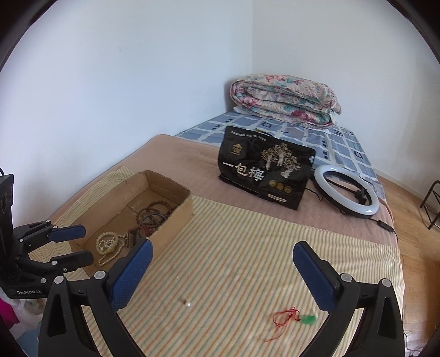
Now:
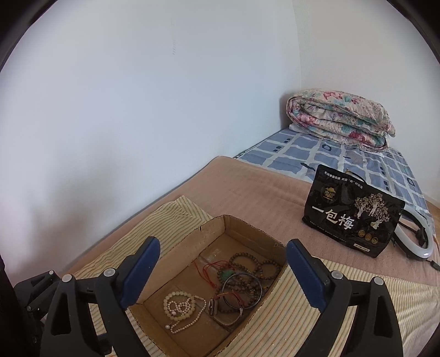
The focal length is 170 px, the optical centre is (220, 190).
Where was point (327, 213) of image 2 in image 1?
[237, 167]
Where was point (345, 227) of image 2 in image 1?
[256, 179]
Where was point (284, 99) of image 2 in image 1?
[228, 84]
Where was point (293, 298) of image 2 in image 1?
[199, 237]
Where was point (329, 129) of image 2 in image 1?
[271, 109]
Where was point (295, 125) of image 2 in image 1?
[239, 107]
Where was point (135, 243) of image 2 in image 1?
[84, 204]
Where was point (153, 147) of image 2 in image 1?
[100, 127]
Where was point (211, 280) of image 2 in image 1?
[132, 223]
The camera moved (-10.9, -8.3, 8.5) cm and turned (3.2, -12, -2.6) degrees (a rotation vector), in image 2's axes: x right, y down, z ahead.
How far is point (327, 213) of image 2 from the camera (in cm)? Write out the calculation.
Match in image 1: (237, 167)
Lens distortion: too large to triangulate
Estimated depth ≈ 32.6 cm
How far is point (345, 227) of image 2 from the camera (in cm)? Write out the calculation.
Match in image 1: (256, 179)
Lens distortion: too large to triangulate
Estimated depth ≈ 29.6 cm
